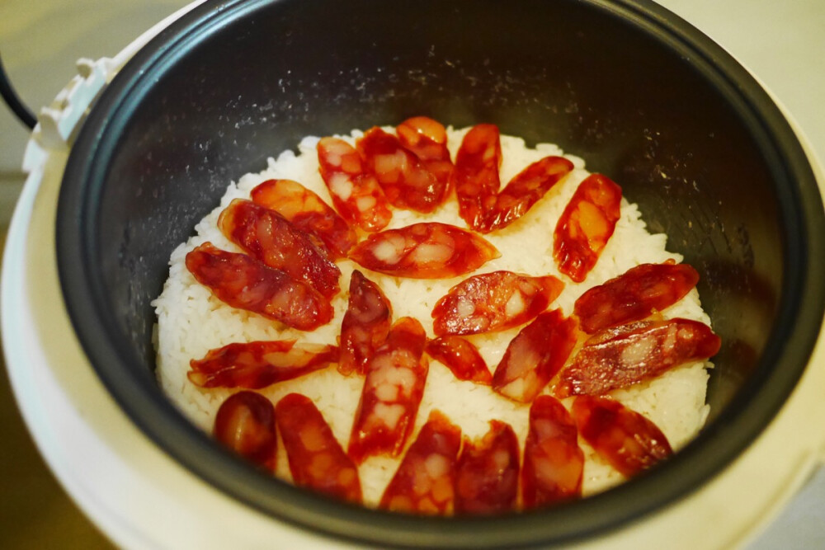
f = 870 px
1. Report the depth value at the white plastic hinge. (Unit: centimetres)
23 centimeters
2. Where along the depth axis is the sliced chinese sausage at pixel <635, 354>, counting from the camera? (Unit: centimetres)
26 centimeters
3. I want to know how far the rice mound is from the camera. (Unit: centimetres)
28 centimeters
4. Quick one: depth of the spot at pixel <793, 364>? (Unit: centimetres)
21 centimeters
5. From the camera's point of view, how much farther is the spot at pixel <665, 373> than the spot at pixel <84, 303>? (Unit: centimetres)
6 centimeters
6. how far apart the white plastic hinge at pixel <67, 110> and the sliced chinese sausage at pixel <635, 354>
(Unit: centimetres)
17 centimeters
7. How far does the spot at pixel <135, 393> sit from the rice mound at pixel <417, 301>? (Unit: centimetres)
11 centimeters
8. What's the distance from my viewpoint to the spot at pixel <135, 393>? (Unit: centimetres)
20 centimeters
